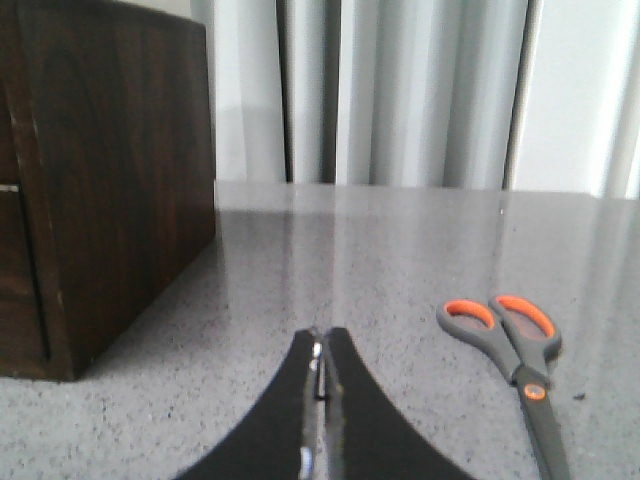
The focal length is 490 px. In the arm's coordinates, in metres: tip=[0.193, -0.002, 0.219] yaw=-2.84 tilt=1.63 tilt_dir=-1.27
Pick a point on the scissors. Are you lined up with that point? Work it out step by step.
Scissors: pixel (515, 354)
Where the gripper would land if lowered straight down: below the image
Offset right in the image ≈ 0.116 m
Offset up in the image ≈ 0.163 m
Image right, in the arm's axes = (cos(yaw), sin(yaw)) = (cos(-2.84), sin(-2.84)) = (-0.955, -0.297)
Image up, in the arm's axes = (-sin(yaw), cos(yaw)) = (0.297, -0.955)
Move = offset right × image right + offset up × image up = 0.116 × (-0.955, -0.297) + 0.163 × (0.297, -0.955) = (-0.062, -0.190) m
Target = tip + move = (0.193, -0.002) + (-0.062, -0.190) = (0.131, -0.192) m
Distance to move = √((-0.062)² + (-0.190)²) = 0.200 m
Lined up (within 0.02 m)? 0.200 ≥ 0.02, so no
